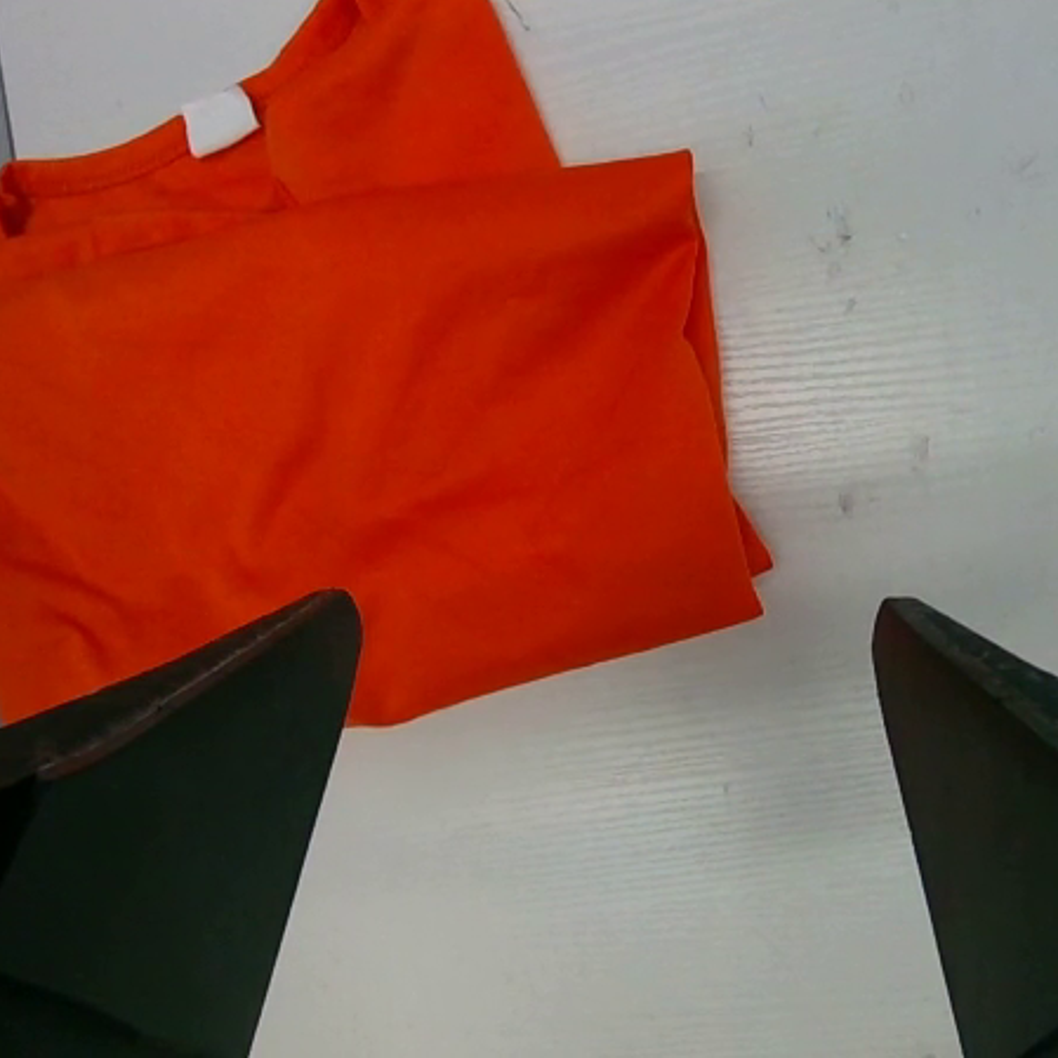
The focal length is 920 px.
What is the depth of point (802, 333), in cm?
29.5
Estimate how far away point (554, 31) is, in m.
0.303
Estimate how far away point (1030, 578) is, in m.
0.287
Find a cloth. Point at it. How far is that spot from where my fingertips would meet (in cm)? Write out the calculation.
Where the fingertips would meet: at (613, 612), depth ≈ 14.9 cm
Cloth: at (378, 352), depth ≈ 28.4 cm
Ahead = object depth - fingertip depth = 28.4 - 14.9 = 13.5 cm
Right of the fingertips ≈ -7.8 cm
Down from the fingertips ≈ -6.5 cm
Distance = √(ahead² + right² + down²) = √(13.5² + (-7.8)² + (-6.5)²) = 16.9 cm
